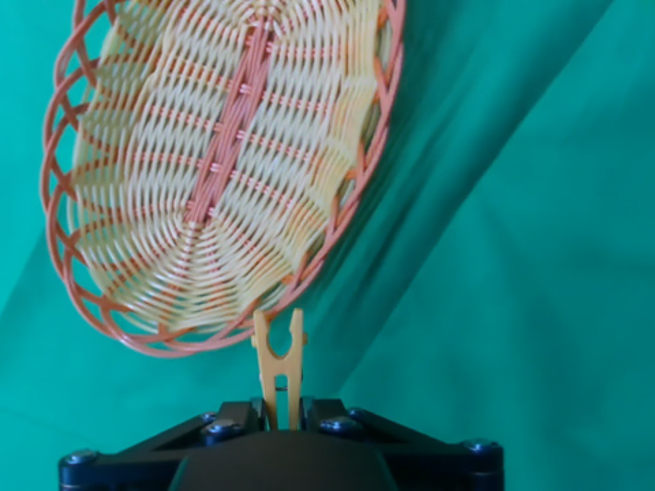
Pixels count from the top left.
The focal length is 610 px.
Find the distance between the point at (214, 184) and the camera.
30.0 cm

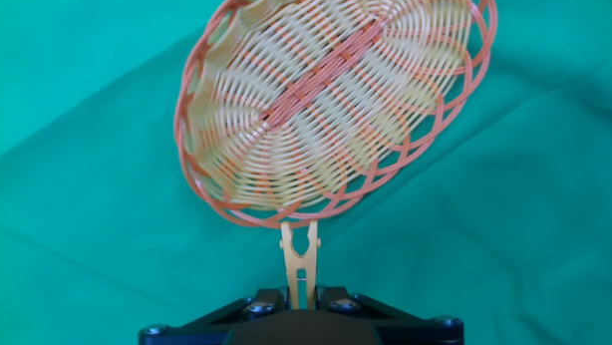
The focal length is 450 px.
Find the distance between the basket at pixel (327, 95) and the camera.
29.7 cm

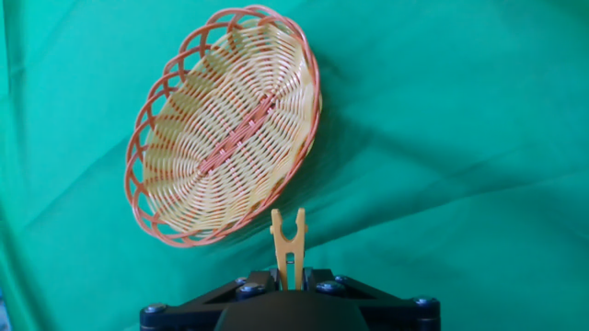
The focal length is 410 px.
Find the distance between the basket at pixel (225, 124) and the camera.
35.3 cm

